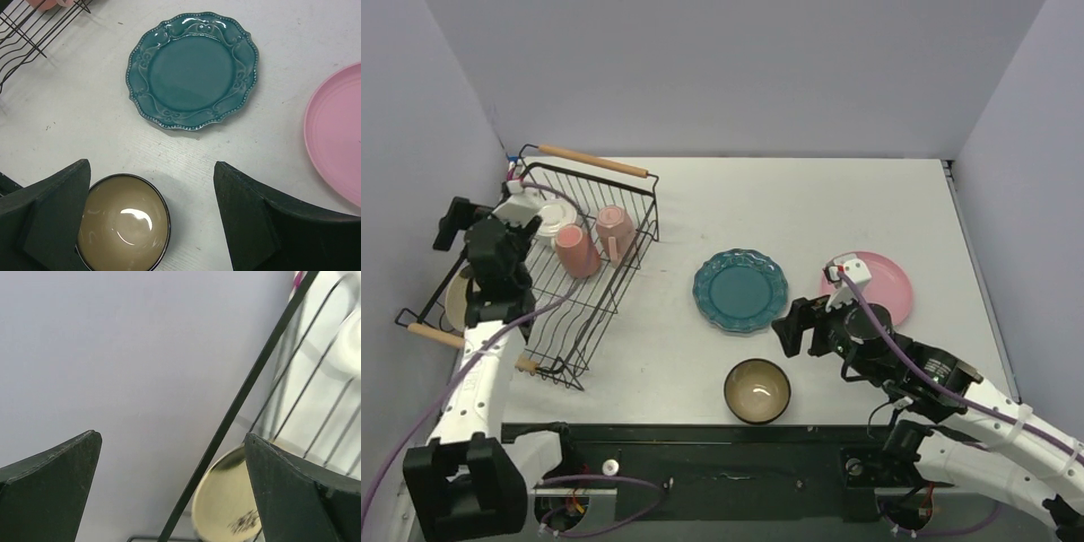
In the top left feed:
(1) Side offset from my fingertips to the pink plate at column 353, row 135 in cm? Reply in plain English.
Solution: It comes to 25.4 centimeters to the right.
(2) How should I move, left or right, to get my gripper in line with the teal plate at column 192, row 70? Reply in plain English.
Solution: Going by the photo, right.
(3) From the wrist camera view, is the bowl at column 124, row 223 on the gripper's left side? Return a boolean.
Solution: true
